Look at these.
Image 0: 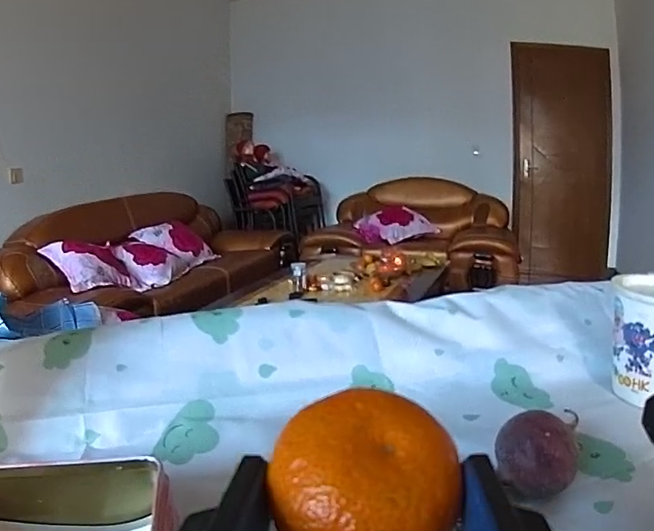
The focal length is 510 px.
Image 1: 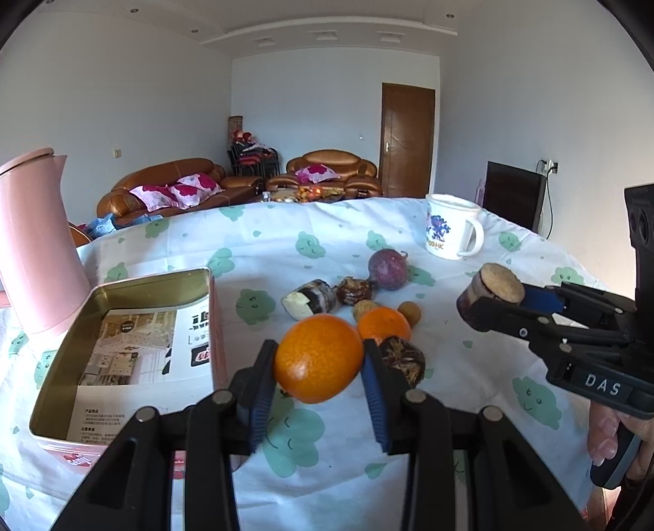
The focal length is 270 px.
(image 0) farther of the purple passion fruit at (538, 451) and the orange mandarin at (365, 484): purple passion fruit
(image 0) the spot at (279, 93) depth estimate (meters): 4.54
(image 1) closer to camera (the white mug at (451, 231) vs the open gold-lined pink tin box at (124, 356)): open gold-lined pink tin box
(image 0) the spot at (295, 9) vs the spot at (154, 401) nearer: spot at (154, 401)
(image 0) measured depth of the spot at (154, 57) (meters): 3.61
